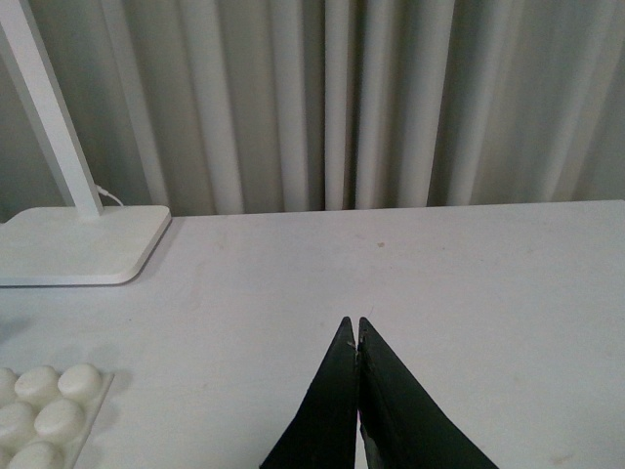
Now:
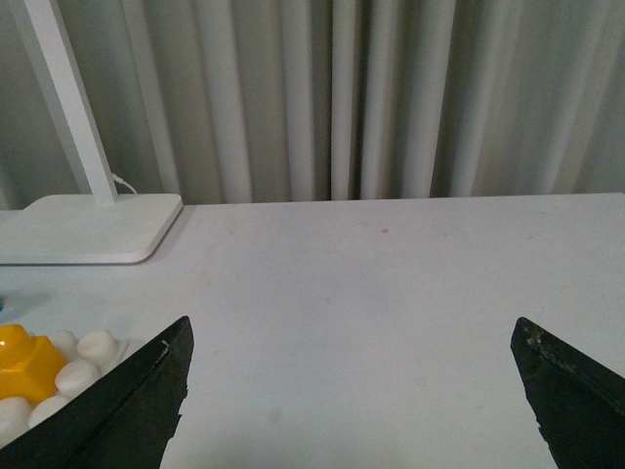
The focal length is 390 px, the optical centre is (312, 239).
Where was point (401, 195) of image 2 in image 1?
[398, 204]
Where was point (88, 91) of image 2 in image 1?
[69, 98]
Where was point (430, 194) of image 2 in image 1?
[427, 203]
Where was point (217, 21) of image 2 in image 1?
[203, 24]
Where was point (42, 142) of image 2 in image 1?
[22, 151]
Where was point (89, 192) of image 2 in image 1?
[72, 205]
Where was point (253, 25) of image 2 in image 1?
[241, 29]
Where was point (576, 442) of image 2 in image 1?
on the gripper
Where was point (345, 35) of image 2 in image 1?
[338, 39]
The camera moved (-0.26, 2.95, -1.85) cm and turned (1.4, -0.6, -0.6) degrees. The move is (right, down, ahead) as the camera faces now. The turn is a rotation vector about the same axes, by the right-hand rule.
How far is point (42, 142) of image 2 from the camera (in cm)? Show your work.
In image 1: (22, 151)
Lens distortion: small
Corrected for the turn = (22, 151) rotated by (-1.4, 0.6, 0.6) degrees = (31, 159)
Disparity in y = 159 - 142 = 17 px
Pixels from centre = 159 - 239 = -80 px
Depth = (focal length * move down - pixels from centre * move ahead) / disparity = (390 * 2.95 - (-80) * (-1.85)) / 17 = (1150.5 - 148) / 17 = 1002.5 / 17 = 59.0 cm
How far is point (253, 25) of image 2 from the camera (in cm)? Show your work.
In image 1: (241, 29)
Lens distortion: small
Corrected for the turn = (241, 29) rotated by (-1.4, 0.6, 0.6) degrees = (248, 41)
Disparity in y = 41 - 25 = 16 px
Pixels from centre = 41 - 239 = -198 px
Depth = (focal length * move down - pixels from centre * move ahead) / disparity = (390 * 2.95 - (-198) * (-1.85)) / 16 = (1150.5 - 366.3) / 16 = 784.2 / 16 = 49.0 cm
